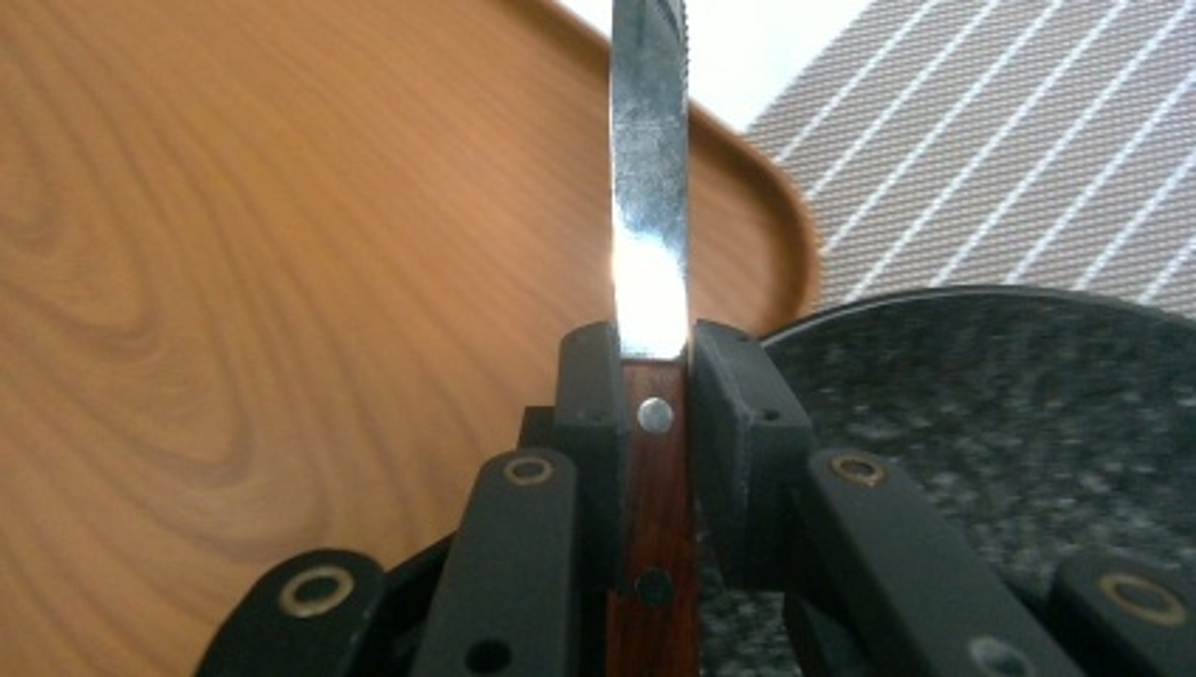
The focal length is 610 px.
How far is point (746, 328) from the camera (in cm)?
15.1
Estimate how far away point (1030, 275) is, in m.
0.150
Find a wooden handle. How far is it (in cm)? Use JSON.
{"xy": [650, 466], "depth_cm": 8.9}
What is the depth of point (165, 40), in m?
0.185
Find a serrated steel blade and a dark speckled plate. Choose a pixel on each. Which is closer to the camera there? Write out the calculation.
Serrated steel blade: pixel (650, 170), depth ≈ 9.8 cm
Dark speckled plate: pixel (988, 410), depth ≈ 12.5 cm
Comparison: 9.8 < 12.5
Closer to the camera: serrated steel blade
